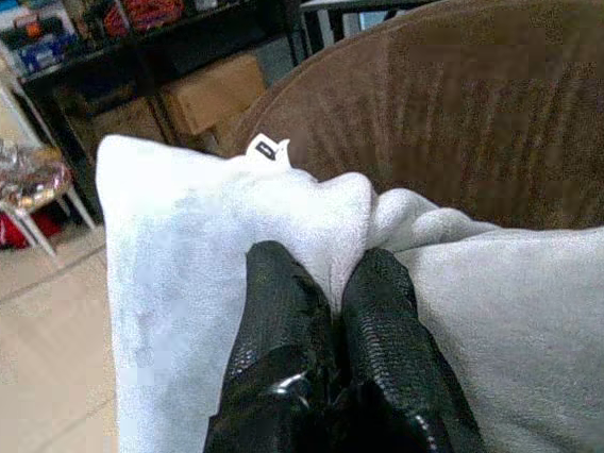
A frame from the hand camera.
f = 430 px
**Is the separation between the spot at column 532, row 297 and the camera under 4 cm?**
No

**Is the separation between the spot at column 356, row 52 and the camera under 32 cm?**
No

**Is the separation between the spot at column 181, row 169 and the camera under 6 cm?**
No

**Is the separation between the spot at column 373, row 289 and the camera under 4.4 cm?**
No

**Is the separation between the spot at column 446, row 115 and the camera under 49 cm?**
No

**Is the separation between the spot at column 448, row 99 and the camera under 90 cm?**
Yes

